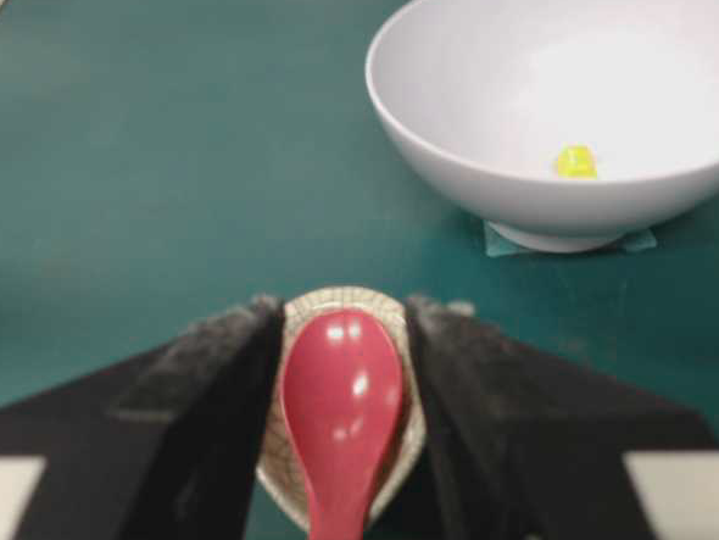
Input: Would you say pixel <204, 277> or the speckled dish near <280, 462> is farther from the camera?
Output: Pixel <204, 277>.
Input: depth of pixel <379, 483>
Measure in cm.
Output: Roughly 21 cm.
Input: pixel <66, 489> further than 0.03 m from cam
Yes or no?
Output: Yes.
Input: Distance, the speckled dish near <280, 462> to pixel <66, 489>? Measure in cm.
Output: Roughly 16 cm.
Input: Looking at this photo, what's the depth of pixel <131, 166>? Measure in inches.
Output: Roughly 15 in.
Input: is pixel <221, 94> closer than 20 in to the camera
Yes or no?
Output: Yes.
